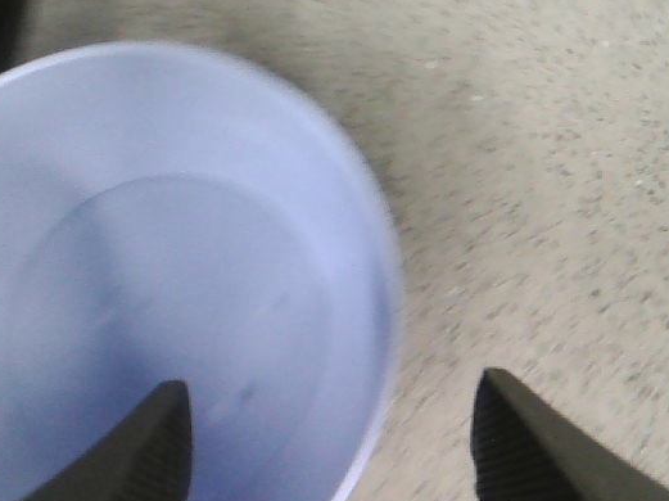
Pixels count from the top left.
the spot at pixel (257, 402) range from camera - 21 cm
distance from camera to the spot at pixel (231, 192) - 22 cm
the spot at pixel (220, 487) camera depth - 20 cm
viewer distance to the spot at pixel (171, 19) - 26 cm
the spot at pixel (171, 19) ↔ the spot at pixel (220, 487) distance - 19 cm
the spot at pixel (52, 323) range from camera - 22 cm
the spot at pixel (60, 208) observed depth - 21 cm
